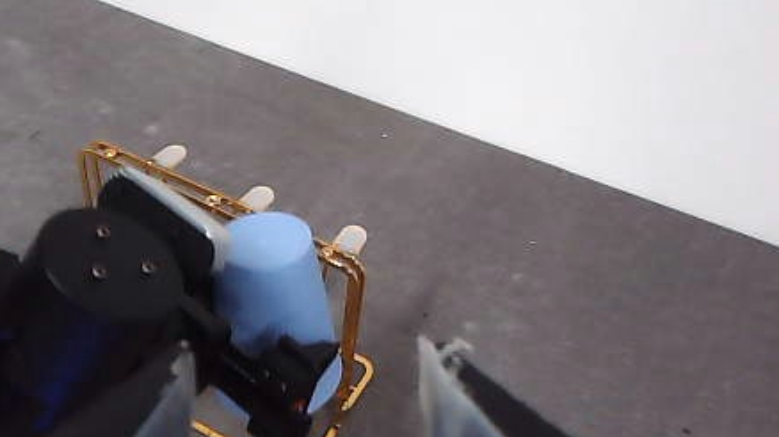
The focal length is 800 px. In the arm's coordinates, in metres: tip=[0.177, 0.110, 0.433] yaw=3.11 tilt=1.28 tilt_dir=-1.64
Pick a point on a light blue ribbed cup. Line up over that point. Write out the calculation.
Light blue ribbed cup: at (271, 295)
Going straight down, the gripper lands: below the image
Error right in the image ≈ -0.005 m
Error up in the image ≈ 0.173 m
Image right, in the arm's axes = (cos(yaw), sin(yaw)) = (cos(3.11), sin(3.11)) = (-1.000, 0.032)
Image up, in the arm's axes = (-sin(yaw), cos(yaw)) = (-0.032, -1.000)
Move = error right × image right + error up × image up = -0.005 × (-1.000, 0.032) + 0.173 × (-0.032, -1.000) = (-0.001, -0.173) m
Goal = tip + move = (0.177, 0.110) + (-0.001, -0.173) = (0.176, -0.063) m
Distance to move = √((-0.001)² + (-0.173)²) = 0.173 m
Lined up to begin with (within 0.02 m)? 0.173 ≥ 0.02, so no
